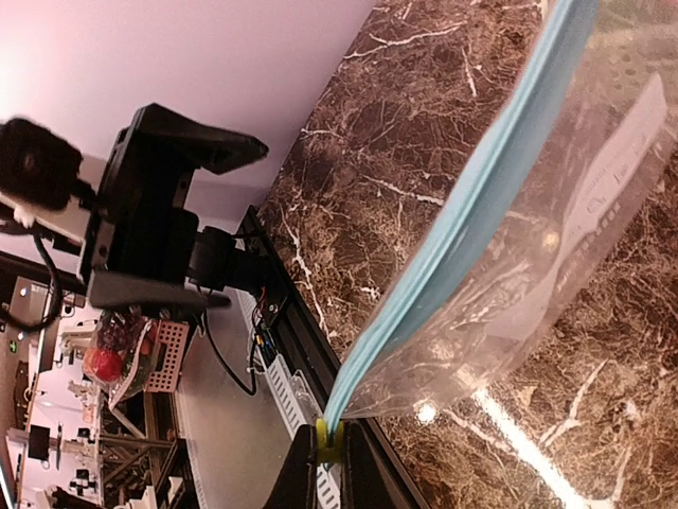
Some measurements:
Going by depth from the camera, is the point at [620, 248] the nearer one relative to the point at [369, 177]? Yes or no? yes
Please tell me whether the point at [451, 388] or the point at [328, 116] is farther from the camera. the point at [328, 116]
Q: distance between the point at [620, 248] and the point at [328, 116]? roughly 0.496 meters
Estimate the distance from the camera to the point at [116, 494]. roughly 2.378 meters
